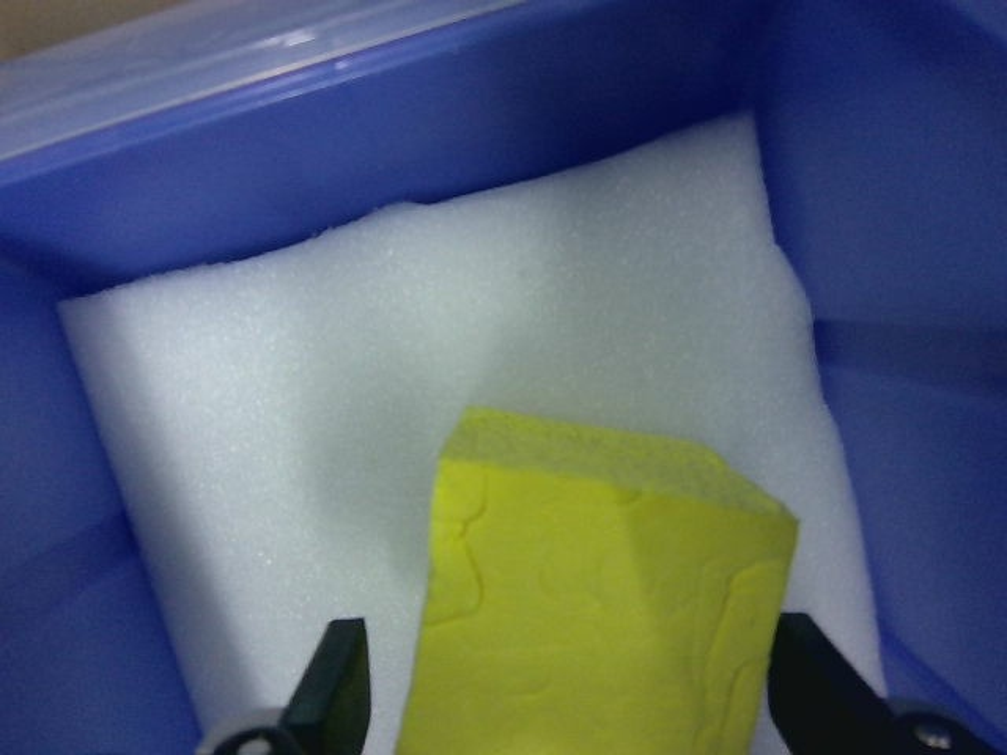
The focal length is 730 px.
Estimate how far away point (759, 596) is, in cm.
11.7
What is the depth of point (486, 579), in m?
0.118
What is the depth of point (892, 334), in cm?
13.9
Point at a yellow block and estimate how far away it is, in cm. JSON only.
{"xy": [604, 604], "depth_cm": 11.8}
